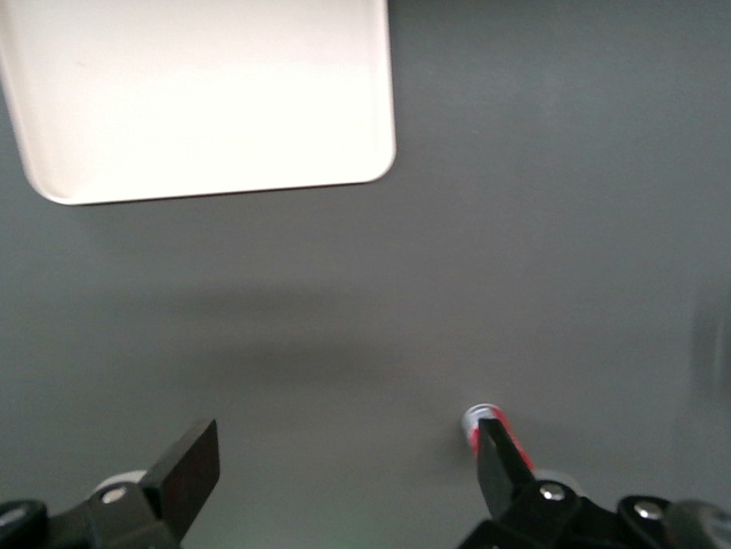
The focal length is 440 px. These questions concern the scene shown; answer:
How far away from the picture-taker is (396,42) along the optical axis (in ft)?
1.390

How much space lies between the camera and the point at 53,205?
0.441m

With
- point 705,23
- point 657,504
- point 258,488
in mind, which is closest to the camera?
point 657,504

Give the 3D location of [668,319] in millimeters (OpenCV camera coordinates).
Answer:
(343, 51, 502)

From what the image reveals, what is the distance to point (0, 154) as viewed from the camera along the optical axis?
0.428 m

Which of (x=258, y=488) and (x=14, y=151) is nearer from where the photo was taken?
(x=14, y=151)

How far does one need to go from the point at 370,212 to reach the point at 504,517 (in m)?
0.392

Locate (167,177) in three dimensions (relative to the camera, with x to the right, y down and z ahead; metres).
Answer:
(-0.205, -0.098, 0.443)

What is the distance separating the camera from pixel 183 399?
1.646 ft

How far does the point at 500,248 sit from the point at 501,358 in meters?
0.130

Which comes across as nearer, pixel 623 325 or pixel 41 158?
pixel 41 158

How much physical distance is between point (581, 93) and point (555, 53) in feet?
0.156

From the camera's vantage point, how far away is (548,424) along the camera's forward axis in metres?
0.531

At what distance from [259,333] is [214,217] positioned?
134 mm

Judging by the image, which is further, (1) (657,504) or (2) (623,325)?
(2) (623,325)

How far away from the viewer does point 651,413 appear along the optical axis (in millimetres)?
532

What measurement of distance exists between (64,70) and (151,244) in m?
0.180

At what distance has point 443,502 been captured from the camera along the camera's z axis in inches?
21.85

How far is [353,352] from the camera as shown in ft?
1.645

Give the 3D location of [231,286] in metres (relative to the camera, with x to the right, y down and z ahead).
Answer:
(-0.150, 0.012, 0.474)

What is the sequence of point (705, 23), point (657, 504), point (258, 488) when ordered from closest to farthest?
1. point (657, 504)
2. point (705, 23)
3. point (258, 488)

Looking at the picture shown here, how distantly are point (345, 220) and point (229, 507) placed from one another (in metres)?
0.383

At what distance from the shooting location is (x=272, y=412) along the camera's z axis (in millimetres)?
513
